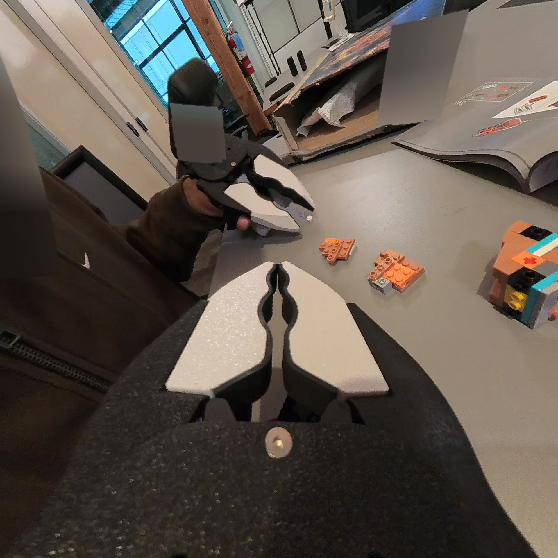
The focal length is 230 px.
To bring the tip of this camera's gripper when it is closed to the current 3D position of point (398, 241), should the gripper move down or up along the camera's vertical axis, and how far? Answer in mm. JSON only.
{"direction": "up", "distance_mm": 25}

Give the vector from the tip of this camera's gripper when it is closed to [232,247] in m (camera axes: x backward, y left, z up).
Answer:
(-0.209, 0.070, 0.039)

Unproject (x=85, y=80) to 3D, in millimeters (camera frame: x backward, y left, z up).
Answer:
(-2275, 1877, 1927)

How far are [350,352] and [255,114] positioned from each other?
298.2 centimetres

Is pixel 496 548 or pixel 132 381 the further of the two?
pixel 132 381

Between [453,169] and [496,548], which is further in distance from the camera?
[453,169]

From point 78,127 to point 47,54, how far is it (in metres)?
0.702

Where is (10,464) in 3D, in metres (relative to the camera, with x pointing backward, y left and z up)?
(-0.142, 0.163, -0.112)

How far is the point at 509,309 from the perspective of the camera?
131mm

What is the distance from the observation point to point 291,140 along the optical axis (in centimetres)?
45.4

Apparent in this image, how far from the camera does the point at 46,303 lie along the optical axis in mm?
193

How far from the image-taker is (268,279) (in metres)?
0.111

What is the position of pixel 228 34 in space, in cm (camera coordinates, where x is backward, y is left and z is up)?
(-212.4, 46.0, 222.1)

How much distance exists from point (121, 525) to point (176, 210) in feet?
1.230

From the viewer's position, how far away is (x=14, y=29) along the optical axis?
1.916m

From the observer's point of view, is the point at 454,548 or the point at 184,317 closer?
the point at 454,548

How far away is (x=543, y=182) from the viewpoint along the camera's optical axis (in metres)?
0.169

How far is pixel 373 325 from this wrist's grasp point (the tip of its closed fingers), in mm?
73

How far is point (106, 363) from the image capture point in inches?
8.22

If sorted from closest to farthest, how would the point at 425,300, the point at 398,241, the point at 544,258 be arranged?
the point at 544,258
the point at 425,300
the point at 398,241

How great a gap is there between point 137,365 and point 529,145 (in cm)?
28.1

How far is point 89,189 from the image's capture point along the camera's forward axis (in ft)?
1.886

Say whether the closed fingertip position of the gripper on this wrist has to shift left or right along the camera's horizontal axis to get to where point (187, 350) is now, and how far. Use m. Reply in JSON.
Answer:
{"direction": "left", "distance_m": 0.029}

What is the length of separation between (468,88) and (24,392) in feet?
1.792

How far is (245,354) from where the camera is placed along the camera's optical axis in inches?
2.89

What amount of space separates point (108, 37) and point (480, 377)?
15.370ft

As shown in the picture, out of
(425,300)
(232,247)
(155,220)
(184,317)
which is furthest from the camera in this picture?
(155,220)
